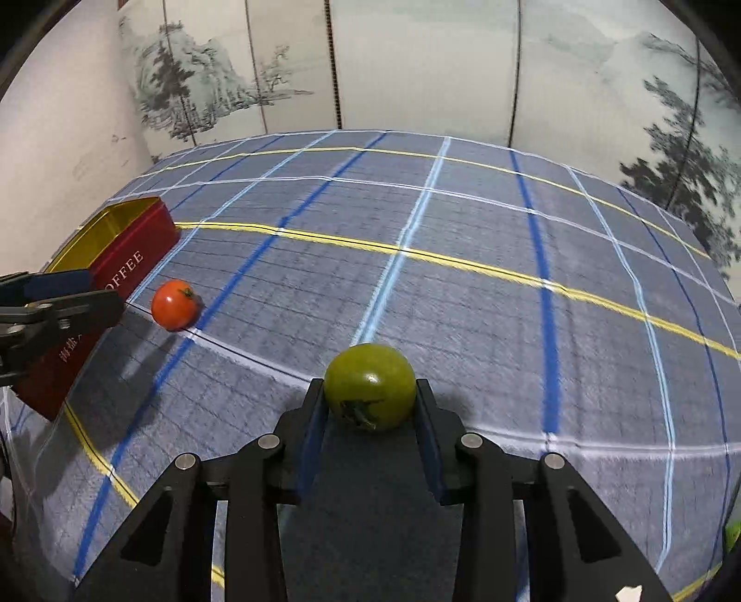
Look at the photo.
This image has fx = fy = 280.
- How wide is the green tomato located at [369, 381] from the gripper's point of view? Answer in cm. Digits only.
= 3.5
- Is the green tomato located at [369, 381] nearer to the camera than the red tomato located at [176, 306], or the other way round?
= green tomato
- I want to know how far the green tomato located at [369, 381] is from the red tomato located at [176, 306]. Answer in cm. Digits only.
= 13.0
